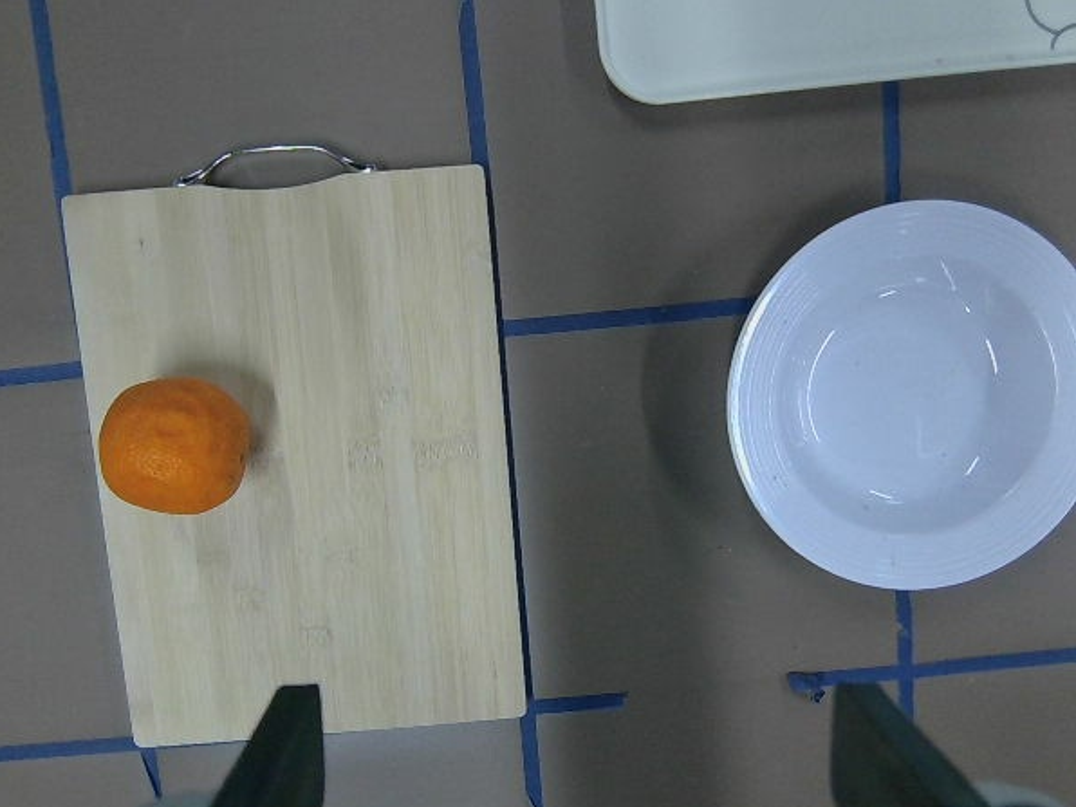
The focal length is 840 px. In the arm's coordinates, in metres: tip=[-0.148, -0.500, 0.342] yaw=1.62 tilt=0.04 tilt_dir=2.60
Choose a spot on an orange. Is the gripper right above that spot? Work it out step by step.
Orange: at (177, 446)
Where the gripper would land: (517, 454)
Offset right in the picture ≈ -0.173 m
Offset up in the picture ≈ 0.020 m
Picture right, in the arm's axes = (cos(yaw), sin(yaw)) = (cos(1.62), sin(1.62)) = (-0.049, 0.999)
Picture up, in the arm's axes = (-sin(yaw), cos(yaw)) = (-0.999, -0.049)
Move = offset right · picture right + offset up · picture up = -0.173 · (-0.049, 0.999) + 0.020 · (-0.999, -0.049) = (-0.012, -0.174) m
Goal = tip + move = (-0.148, -0.500) + (-0.012, -0.174) = (-0.160, -0.674) m
Distance to move = √((-0.012)² + (-0.174)²) = 0.174 m
Lined up (within 0.02 m)? 0.174 ≥ 0.02, so no
